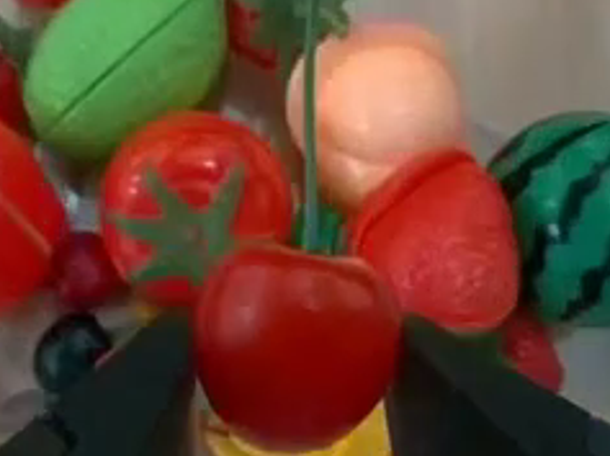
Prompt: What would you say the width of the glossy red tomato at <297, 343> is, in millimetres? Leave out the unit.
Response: 23

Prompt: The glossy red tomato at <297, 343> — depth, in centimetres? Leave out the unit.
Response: 9.2

